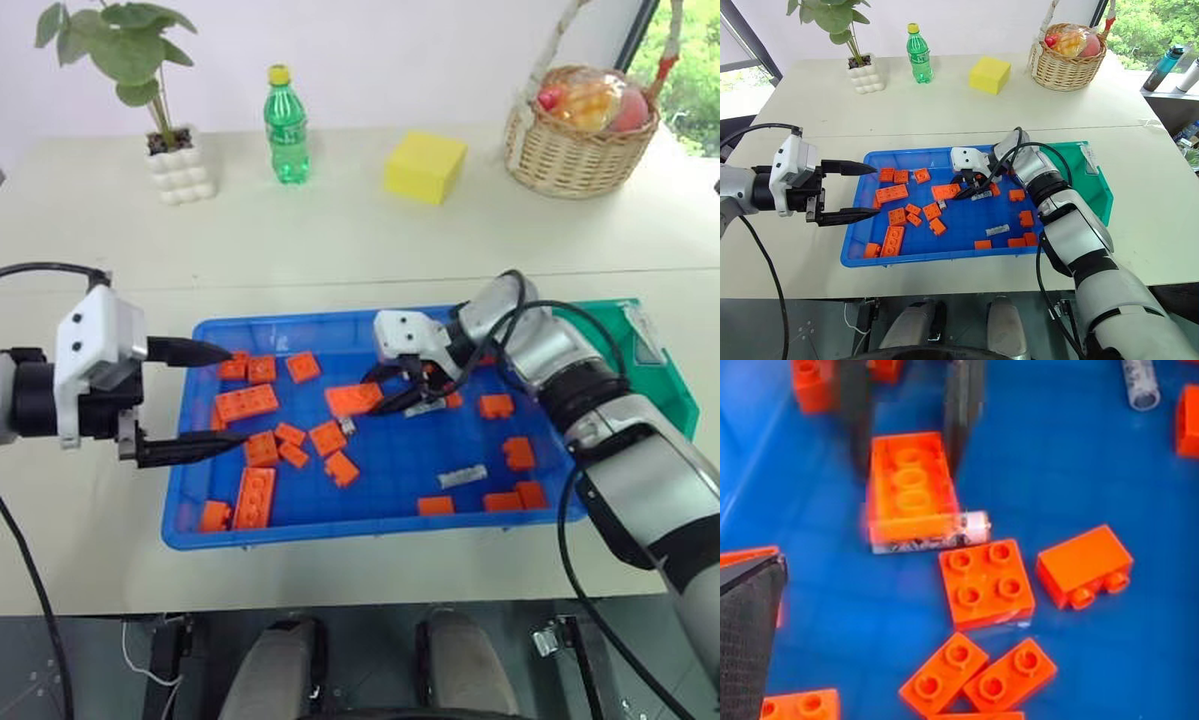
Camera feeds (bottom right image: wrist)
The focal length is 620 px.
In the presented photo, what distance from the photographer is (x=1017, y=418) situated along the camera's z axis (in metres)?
0.282

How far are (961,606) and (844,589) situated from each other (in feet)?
0.157

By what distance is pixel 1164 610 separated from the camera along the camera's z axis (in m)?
0.229

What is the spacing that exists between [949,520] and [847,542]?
0.046 meters

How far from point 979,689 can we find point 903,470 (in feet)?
0.300

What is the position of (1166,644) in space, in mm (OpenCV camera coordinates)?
(74, 37, 222)

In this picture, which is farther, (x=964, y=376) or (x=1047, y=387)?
(x=1047, y=387)

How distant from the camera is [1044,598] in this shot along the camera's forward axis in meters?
0.232

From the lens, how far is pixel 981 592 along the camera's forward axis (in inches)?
8.67

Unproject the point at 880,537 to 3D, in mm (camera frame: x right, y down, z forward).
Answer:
(-30, -1, 230)

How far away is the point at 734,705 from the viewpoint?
77mm

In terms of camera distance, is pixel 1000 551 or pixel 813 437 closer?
pixel 1000 551

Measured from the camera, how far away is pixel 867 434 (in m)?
0.257

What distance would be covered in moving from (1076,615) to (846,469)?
116mm

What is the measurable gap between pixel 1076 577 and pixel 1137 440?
0.086m

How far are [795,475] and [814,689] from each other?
9.8cm

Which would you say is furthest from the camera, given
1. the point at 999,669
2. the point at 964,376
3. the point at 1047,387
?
the point at 1047,387

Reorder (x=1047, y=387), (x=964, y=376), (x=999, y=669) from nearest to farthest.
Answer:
1. (x=999, y=669)
2. (x=964, y=376)
3. (x=1047, y=387)

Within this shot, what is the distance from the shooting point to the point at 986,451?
271 millimetres

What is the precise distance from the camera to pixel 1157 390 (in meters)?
0.276

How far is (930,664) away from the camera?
0.211 metres

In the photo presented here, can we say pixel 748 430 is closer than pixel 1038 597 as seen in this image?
No

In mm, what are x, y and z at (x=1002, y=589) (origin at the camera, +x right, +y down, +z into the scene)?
(15, 18, 221)
